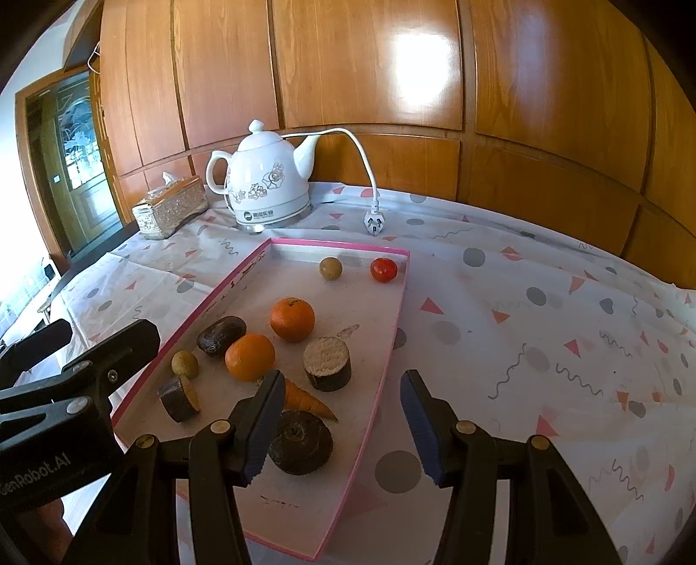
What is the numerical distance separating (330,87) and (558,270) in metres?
0.499

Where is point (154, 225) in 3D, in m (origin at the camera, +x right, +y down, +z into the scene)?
(-0.421, -0.175, 0.477)

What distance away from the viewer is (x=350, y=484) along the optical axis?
0.135 m

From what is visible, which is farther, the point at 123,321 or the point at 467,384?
the point at 123,321

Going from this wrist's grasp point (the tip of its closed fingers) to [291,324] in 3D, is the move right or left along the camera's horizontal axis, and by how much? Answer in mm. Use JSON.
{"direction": "left", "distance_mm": 43}

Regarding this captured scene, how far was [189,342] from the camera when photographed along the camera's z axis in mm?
230

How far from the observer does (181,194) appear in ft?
1.655

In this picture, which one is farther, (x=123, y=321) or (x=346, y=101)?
(x=346, y=101)

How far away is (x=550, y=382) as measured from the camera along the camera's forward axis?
7.29 inches

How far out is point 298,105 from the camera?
43.8cm

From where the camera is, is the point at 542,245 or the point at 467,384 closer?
the point at 467,384

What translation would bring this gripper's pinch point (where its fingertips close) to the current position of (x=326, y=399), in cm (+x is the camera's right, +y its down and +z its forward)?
(-1.2, 3.5, 6.2)

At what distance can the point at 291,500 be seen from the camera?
0.439 ft

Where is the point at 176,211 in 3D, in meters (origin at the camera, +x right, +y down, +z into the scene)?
(-0.381, -0.213, 0.507)

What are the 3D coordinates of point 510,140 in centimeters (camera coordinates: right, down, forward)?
(28.3, -27.4, 32.1)

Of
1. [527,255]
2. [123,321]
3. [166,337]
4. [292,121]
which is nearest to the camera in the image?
[166,337]

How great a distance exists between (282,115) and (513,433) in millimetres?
657

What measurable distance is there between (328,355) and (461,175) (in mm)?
411

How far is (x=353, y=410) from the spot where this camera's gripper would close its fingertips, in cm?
6.8

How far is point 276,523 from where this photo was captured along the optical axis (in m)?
0.121

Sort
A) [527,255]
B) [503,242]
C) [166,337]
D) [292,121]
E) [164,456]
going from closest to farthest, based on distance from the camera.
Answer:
[164,456], [166,337], [527,255], [503,242], [292,121]

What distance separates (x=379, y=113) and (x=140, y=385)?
20.75 inches

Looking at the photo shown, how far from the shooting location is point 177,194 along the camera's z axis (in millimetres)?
496

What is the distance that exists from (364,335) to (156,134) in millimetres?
983

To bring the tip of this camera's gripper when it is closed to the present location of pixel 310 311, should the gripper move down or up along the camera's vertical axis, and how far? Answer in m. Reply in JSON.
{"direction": "up", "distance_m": 0.029}

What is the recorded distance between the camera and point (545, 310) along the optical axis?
0.837ft

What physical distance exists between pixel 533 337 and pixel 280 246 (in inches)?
12.86
